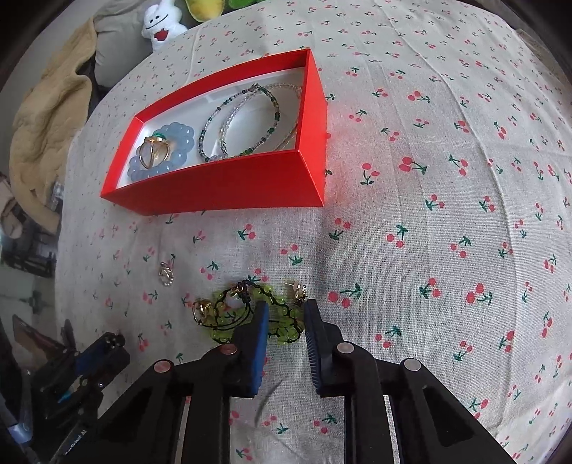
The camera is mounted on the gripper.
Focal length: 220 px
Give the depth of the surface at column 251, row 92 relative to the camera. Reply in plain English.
Measured from the camera, the surface at column 251, row 92 is 12cm away.

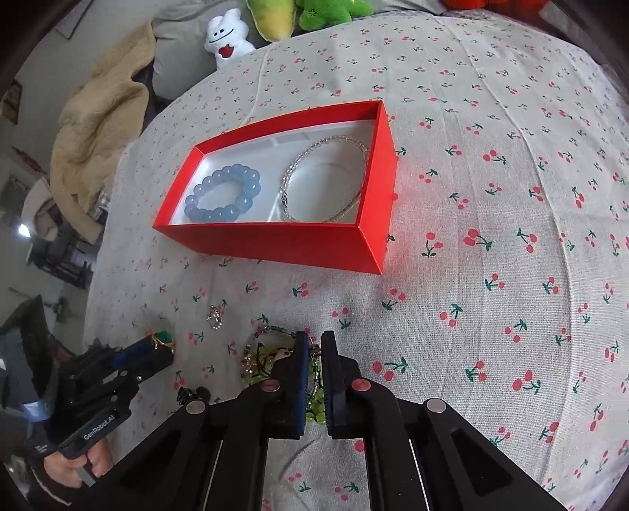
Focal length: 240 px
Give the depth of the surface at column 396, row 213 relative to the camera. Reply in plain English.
Measured from the camera, the surface at column 396, row 213 is 15cm away.

